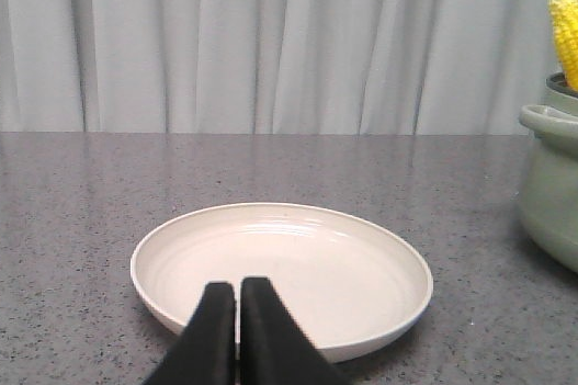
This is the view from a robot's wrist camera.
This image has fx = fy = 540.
The gap between the jaw tips and the cream plate at (335, 267) is about 11.5 inches.
